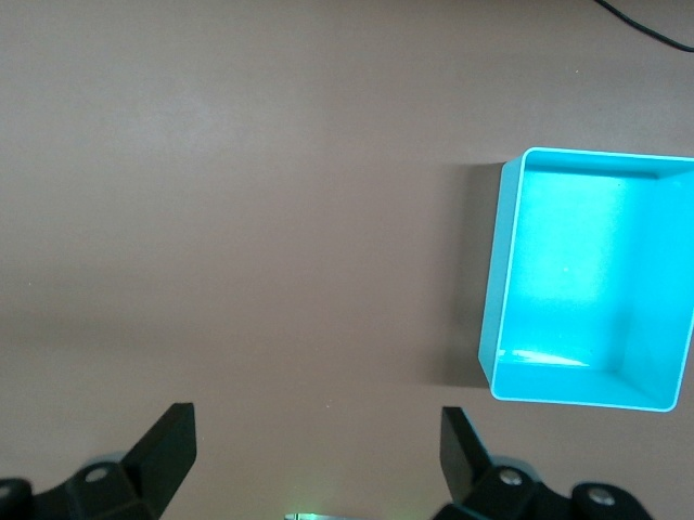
Find the bin and give the pixel.
column 495, row 324
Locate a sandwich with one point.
no sandwich visible
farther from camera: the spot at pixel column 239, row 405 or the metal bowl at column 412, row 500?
not in frame
